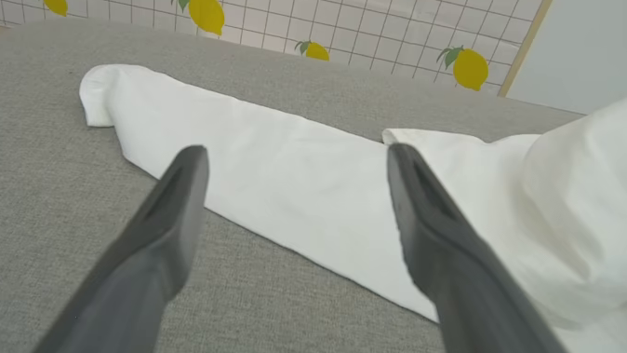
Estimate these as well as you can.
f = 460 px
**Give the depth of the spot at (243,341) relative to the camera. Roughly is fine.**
21 cm.

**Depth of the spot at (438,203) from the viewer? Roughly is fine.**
9 cm.

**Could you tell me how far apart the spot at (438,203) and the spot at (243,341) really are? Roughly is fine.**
15 cm.

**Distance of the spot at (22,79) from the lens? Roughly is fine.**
33 cm.

